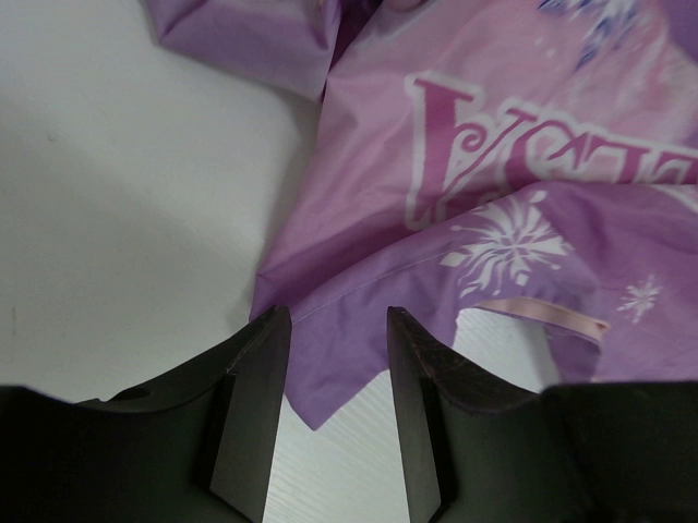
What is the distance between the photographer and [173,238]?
0.192 m

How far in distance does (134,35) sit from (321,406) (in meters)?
0.182

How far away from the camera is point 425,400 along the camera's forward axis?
7.2 centimetres

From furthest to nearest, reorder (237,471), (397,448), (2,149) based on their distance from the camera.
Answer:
(397,448) → (2,149) → (237,471)

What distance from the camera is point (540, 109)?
202 millimetres

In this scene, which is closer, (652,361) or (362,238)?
(362,238)

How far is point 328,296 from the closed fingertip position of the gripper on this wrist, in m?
0.046

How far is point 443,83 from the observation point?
183 mm

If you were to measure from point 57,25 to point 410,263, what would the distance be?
173 millimetres

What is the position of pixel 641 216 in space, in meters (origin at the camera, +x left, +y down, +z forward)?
(-0.174, -0.031, 0.254)

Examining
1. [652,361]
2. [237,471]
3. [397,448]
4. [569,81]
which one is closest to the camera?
[237,471]

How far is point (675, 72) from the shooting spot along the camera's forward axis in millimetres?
256

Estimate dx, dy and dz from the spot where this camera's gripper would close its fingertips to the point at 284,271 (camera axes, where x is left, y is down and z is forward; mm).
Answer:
(26, -14, 50)

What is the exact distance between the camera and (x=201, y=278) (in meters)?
0.198

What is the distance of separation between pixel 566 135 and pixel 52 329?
0.859 ft

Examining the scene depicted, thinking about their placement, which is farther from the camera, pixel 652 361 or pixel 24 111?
pixel 652 361

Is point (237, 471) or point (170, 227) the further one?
point (170, 227)

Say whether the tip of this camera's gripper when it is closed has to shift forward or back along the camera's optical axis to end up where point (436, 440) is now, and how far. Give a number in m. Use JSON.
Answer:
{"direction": "back", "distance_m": 0.085}

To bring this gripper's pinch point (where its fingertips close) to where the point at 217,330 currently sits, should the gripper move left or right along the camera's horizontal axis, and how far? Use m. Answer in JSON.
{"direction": "left", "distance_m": 0.059}

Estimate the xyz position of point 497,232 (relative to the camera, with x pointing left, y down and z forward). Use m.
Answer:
(-0.068, -0.016, 0.199)

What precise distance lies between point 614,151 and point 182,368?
0.261m

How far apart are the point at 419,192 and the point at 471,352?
102mm

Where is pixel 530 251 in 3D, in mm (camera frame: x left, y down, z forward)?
(-87, -8, 209)

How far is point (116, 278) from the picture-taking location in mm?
188

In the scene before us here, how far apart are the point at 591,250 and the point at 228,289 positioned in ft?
0.655

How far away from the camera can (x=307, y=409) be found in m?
0.202

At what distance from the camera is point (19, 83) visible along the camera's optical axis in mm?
166
